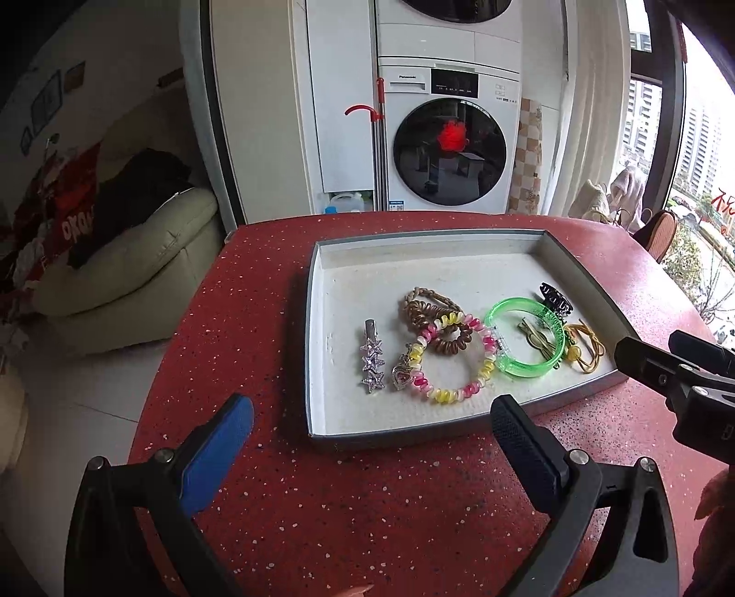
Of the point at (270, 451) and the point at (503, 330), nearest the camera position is the point at (270, 451).
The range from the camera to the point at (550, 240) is 30.0 cm.
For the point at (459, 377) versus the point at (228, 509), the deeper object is the point at (459, 377).
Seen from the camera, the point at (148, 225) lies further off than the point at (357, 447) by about 48.1 cm.
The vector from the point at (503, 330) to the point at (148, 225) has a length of 94.1 cm.
